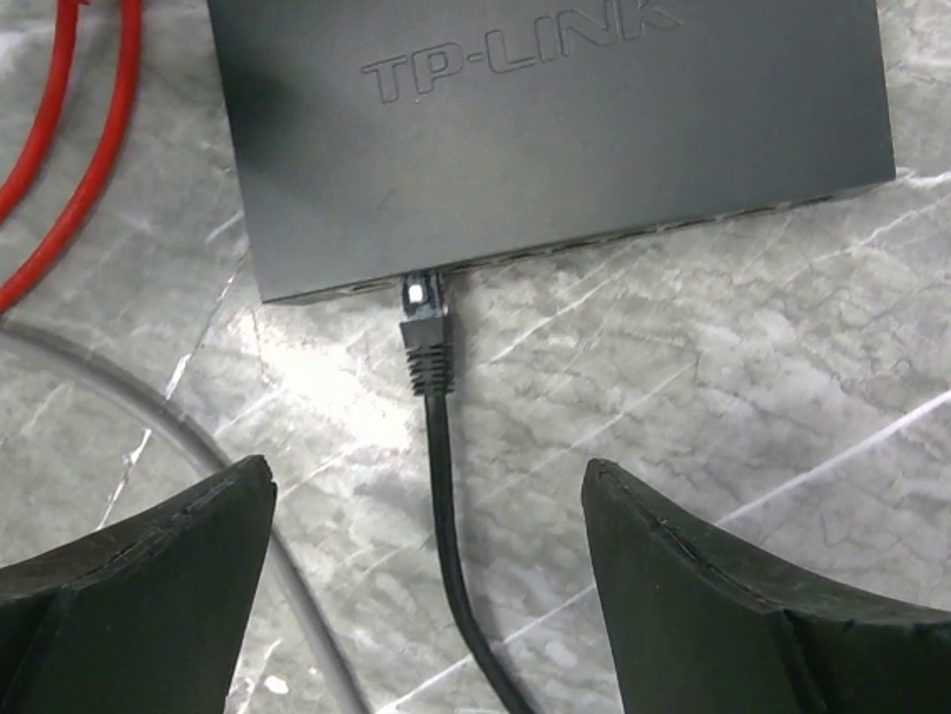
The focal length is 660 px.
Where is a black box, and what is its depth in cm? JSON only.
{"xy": [415, 132], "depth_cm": 16.7}
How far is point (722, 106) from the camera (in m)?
0.151
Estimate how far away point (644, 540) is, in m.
0.104
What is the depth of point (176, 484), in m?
0.224
